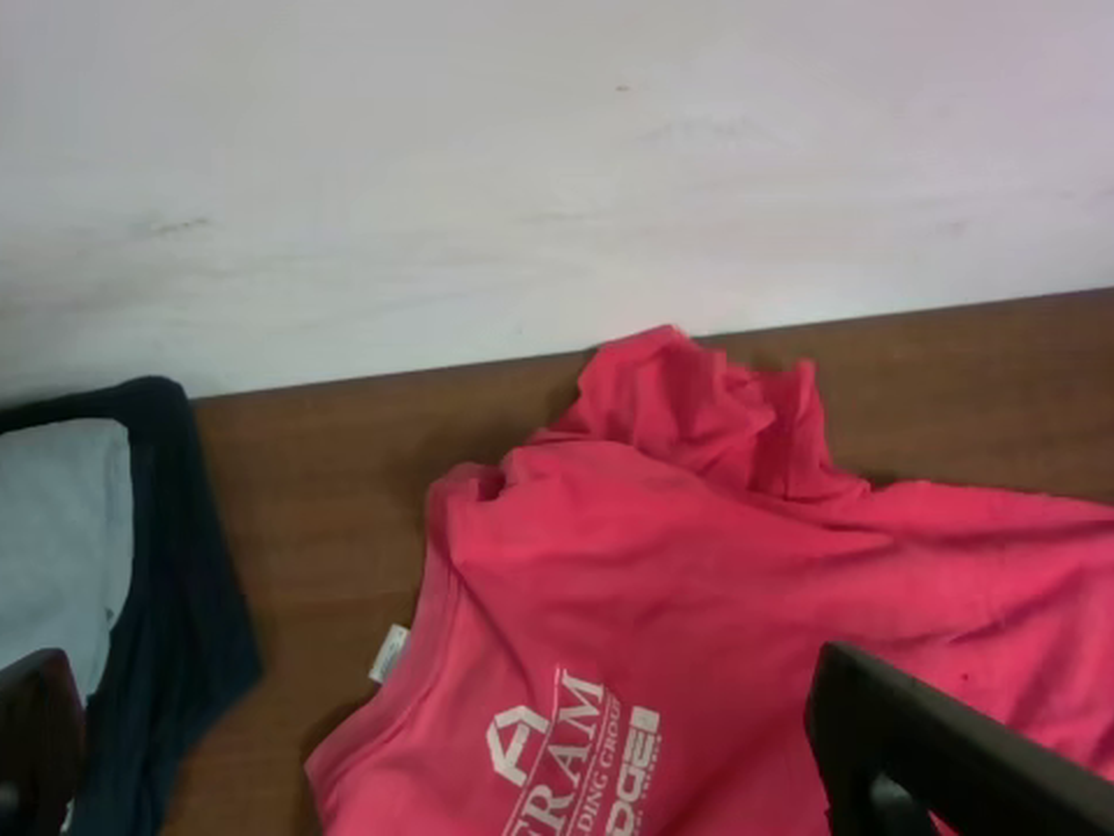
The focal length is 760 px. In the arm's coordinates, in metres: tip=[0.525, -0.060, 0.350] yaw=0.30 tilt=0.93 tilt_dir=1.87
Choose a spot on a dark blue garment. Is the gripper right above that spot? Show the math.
Dark blue garment: pixel (182, 653)
Spot straight below the gripper: (442, 778)
Gap right in the image: about -0.148 m
Gap up in the image: about 0.062 m
Image right, in the arm's axes = (cos(yaw), sin(yaw)) = (cos(0.30), sin(0.30)) = (0.955, 0.296)
Image up, in the arm's axes = (-sin(yaw), cos(yaw)) = (-0.296, 0.955)
Move = gap right * image right + gap up * image up = -0.148 * (0.955, 0.296) + 0.062 * (-0.296, 0.955) = (-0.160, 0.015) m
Target = tip + move = (0.525, -0.060) + (-0.160, 0.015) = (0.365, -0.045) m
Length of the move = sqrt((-0.160)^2 + 0.015^2) = 0.161 m
Lined up (within 0.02 m)? 0.161 >= 0.02, so no
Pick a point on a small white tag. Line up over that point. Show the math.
Small white tag: pixel (388, 653)
Spot straight below the gripper: (442, 778)
Gap right in the image: about -0.033 m
Gap up in the image: about 0.067 m
Image right, in the arm's axes = (cos(yaw), sin(yaw)) = (cos(0.30), sin(0.30)) = (0.955, 0.296)
Image up, in the arm's axes = (-sin(yaw), cos(yaw)) = (-0.296, 0.955)
Move = gap right * image right + gap up * image up = -0.033 * (0.955, 0.296) + 0.067 * (-0.296, 0.955) = (-0.051, 0.054) m
Target = tip + move = (0.525, -0.060) + (-0.051, 0.054) = (0.474, -0.006) m
Length of the move = sqrt((-0.051)^2 + 0.054^2) = 0.074 m
Lined up before the move (within 0.02 m)? 0.074 >= 0.02, so no
